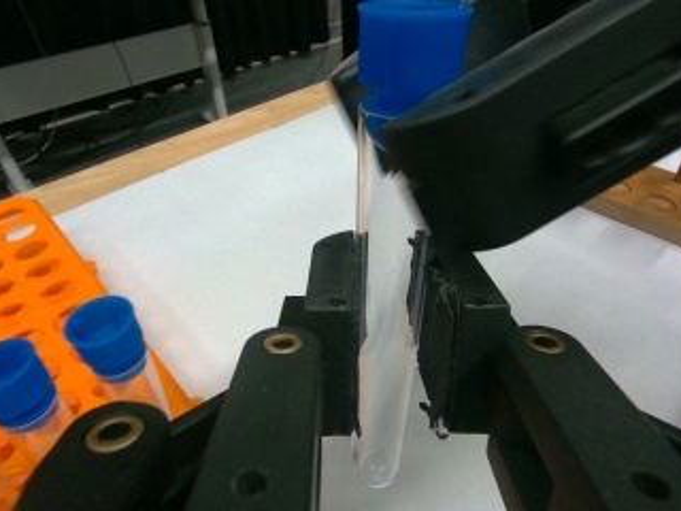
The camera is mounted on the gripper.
camera-to-unlabelled tube @ (386, 352) distance: 8.7 cm
shallower of the spot at pixel (181, 341) and the spot at pixel (569, 216): the spot at pixel (181, 341)
depth excess of the spot at pixel (277, 26) over the spot at pixel (258, 218): 198.5 cm
